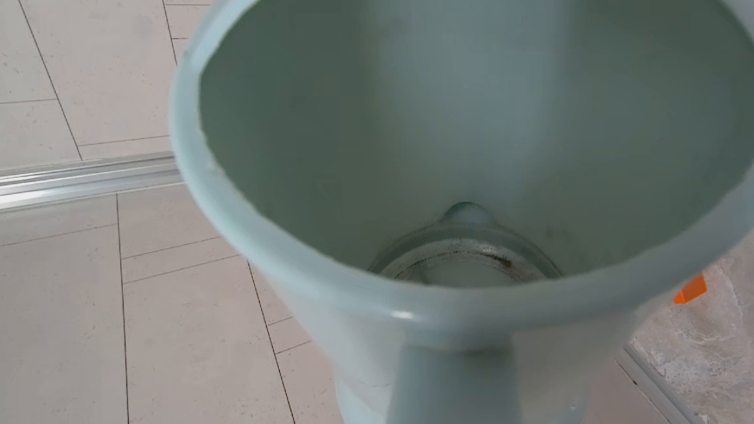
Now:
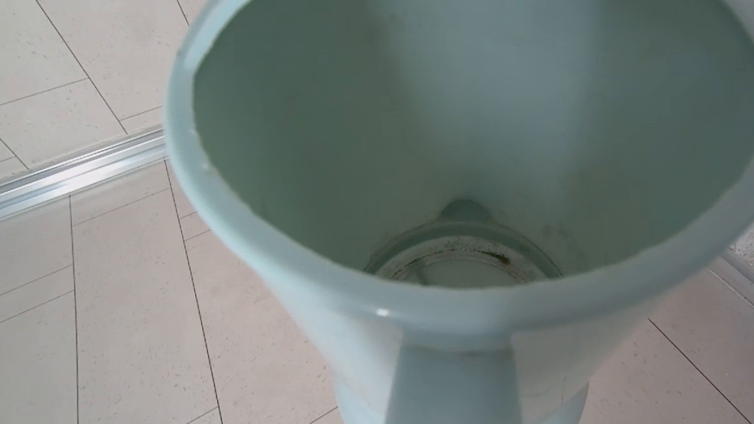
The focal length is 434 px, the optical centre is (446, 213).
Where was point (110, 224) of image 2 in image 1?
[39, 252]
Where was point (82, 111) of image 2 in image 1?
[39, 129]
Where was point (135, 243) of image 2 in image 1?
[64, 278]
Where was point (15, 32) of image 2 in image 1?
out of view
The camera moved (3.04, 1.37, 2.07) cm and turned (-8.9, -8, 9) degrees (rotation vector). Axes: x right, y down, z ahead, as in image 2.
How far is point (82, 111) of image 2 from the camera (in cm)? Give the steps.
Match in image 1: (39, 129)
Lens distortion: small
With the camera's turn undone = (39, 129) rotated by (8.9, 8, -9) degrees = (119, 126)
Shift in x = 119 - 82 = 37 px
Pixels from centre = 119 - 446 = -327 px
Depth = (focal length * move right - pixels from centre * move ahead) / shift = (434 * 3.04 - (-327) * 2.07) / 37 = (1319.36 - (-676.89)) / 37 = 1996.25 / 37 = 54.0 cm
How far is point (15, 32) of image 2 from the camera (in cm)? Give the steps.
Match in image 1: out of view, so can't triangulate
Depth ~ 46.3 cm
